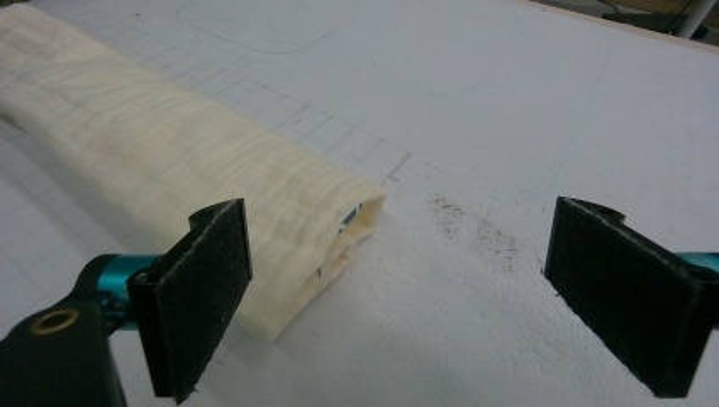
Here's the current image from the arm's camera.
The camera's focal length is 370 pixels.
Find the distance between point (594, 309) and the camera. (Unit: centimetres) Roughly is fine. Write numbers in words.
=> eight centimetres
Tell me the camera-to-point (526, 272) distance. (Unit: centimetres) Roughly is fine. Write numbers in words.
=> sixteen centimetres
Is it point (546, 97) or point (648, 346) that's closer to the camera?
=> point (648, 346)
